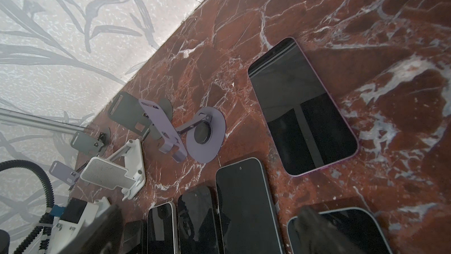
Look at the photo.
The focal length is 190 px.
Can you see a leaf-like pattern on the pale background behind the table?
Yes, the pale background has grey leaf-like shapes on it.

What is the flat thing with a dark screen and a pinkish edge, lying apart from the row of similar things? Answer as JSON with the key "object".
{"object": "smartphone"}

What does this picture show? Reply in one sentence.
Several smartphones and some phone stands are set out on a reddish-brown marbled surface next to a pale wall with a leafy pattern.

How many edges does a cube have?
A cube has 12 edges.

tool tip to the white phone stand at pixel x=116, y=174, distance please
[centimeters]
Roughly 33.2 centimeters.

